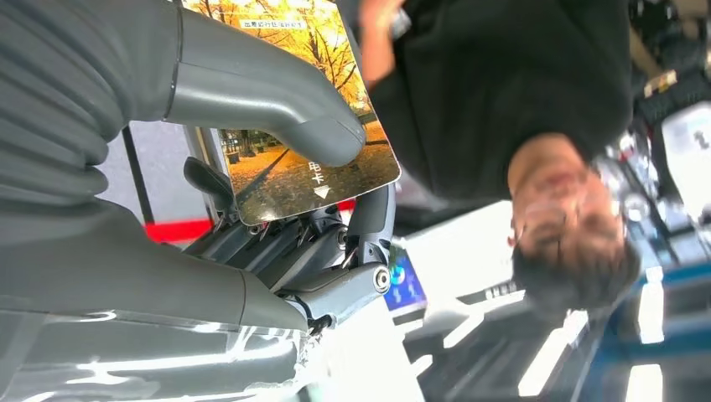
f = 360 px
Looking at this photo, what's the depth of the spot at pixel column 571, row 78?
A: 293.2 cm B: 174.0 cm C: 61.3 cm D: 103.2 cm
C
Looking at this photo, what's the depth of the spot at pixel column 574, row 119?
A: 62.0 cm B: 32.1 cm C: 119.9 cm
A
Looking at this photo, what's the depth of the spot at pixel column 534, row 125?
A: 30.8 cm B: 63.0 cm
B
